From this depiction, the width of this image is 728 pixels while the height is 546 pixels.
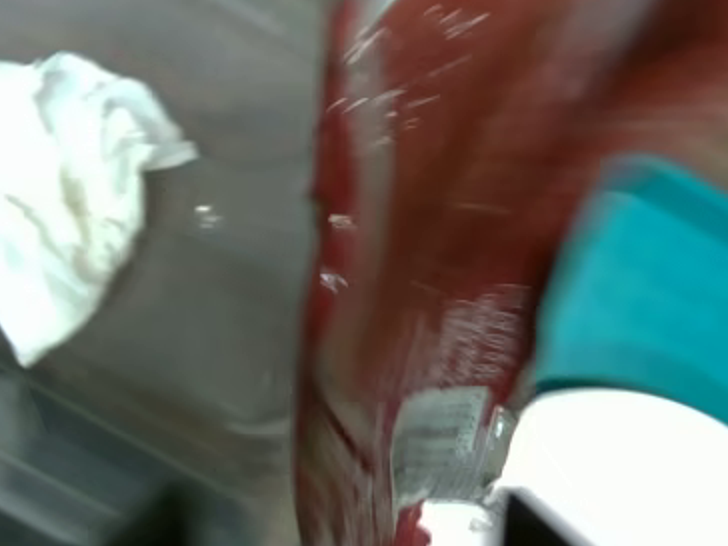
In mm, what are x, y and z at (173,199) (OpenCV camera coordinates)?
(-81, -31, 274)

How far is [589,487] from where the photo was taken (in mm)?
281

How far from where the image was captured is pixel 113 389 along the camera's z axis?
0.902ft

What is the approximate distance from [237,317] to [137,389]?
53mm

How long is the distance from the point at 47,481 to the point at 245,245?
0.438 ft

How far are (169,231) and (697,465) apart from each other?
243mm

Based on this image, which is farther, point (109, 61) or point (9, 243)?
point (109, 61)

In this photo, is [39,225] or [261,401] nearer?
[39,225]

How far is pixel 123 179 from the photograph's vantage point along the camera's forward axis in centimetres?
23.9

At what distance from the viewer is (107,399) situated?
0.902 feet

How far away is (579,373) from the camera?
0.29 metres

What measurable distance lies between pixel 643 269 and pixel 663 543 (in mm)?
120

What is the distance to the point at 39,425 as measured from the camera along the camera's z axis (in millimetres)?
274

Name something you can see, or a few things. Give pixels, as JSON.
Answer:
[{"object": "red sauce packet", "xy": [403, 323]}]

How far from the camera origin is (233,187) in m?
0.28

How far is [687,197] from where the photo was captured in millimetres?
287

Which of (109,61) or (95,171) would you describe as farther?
(109,61)

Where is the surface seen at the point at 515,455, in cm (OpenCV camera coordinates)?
(6.4, 7.8, 27.8)
